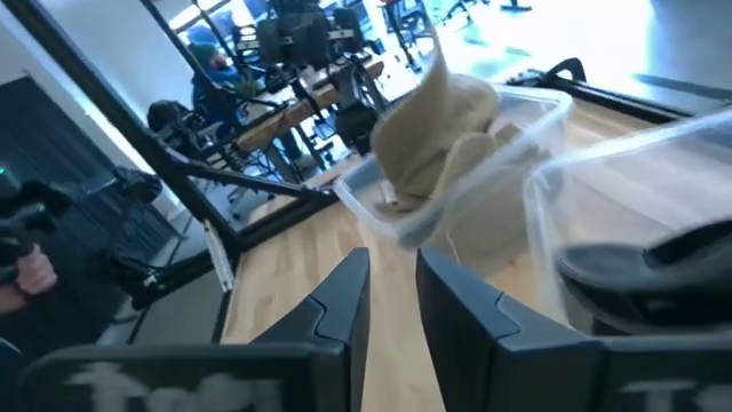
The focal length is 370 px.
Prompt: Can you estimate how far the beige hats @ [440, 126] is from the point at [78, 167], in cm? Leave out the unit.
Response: 344.5

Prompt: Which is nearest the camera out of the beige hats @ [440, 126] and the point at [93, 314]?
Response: beige hats @ [440, 126]

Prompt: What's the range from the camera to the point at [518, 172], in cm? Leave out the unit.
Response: 40.5

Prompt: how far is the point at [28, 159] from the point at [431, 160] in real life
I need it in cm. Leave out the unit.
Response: 330.0

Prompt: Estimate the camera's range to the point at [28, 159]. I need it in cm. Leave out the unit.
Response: 260.3

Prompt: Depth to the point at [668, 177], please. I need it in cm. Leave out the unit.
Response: 43.0

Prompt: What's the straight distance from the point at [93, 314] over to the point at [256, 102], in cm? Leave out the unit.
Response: 212.1

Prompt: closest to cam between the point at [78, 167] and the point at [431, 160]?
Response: point at [431, 160]

